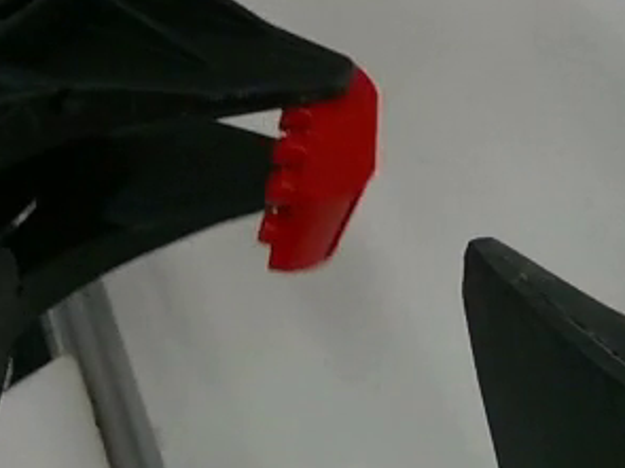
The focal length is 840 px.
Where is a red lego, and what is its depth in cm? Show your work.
Location: (318, 170)
Opposite edges: (301, 269), (338, 95)
Apparent size = √((338 - 301)² + (269 - 95)²) = 178 px
Real size ≈ 4.8 cm
Depth = focal length · real size / apparent size = 840 · 4.8 / 178 = 22.7 cm
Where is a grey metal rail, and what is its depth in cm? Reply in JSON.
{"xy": [128, 466], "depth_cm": 48.4}
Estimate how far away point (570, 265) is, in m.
0.42
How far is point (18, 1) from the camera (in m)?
0.23
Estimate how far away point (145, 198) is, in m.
0.25
